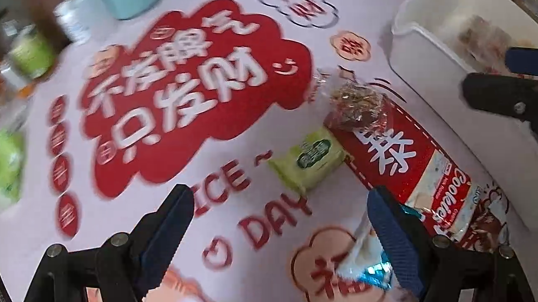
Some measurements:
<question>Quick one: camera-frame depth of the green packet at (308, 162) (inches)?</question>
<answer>around 8.9 inches</answer>
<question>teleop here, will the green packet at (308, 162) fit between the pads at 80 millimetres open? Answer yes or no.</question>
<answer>yes</answer>
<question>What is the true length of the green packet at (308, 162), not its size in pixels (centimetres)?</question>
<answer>around 6.2 centimetres</answer>
